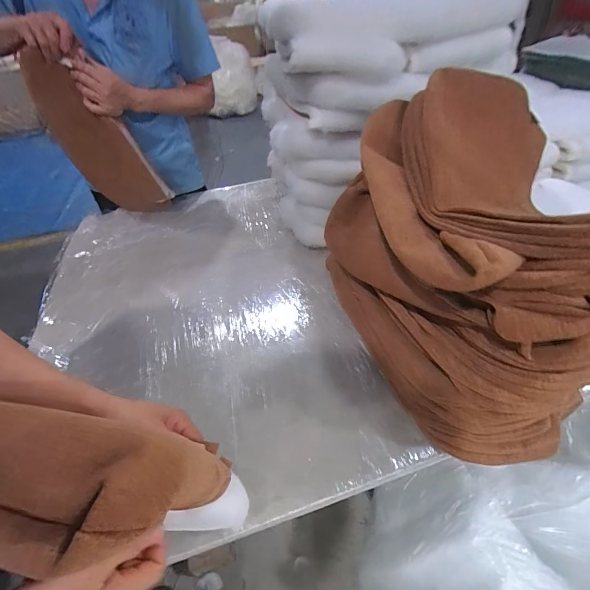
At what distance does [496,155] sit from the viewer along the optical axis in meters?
0.549

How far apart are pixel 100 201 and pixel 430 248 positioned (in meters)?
1.103

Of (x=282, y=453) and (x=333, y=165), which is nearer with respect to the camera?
(x=282, y=453)

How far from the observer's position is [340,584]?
915mm

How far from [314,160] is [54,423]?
25.07 inches

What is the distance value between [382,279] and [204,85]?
2.666 ft

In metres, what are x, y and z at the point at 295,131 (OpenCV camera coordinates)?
(0.000, -0.351, 0.708)

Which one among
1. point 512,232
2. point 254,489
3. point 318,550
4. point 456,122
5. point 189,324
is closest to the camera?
point 512,232

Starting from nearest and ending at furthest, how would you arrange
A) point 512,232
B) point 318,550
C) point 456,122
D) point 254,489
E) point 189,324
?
1. point 512,232
2. point 254,489
3. point 456,122
4. point 189,324
5. point 318,550

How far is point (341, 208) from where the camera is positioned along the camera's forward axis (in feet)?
1.969

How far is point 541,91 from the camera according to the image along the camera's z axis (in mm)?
961

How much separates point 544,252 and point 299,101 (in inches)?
23.30

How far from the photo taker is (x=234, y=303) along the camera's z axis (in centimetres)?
71.7

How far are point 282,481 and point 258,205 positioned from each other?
2.582 ft

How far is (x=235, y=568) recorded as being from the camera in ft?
3.198

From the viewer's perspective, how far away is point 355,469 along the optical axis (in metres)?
0.457

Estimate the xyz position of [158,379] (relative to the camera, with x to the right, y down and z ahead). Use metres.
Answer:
(-0.240, 0.148, 0.579)

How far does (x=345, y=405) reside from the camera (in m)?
0.514

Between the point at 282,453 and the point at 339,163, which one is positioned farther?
the point at 339,163

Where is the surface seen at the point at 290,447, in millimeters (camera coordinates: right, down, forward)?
(-6, 219, 472)

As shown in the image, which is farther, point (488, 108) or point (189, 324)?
point (189, 324)

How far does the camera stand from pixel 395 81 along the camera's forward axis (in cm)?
61.2

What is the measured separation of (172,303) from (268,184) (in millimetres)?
587
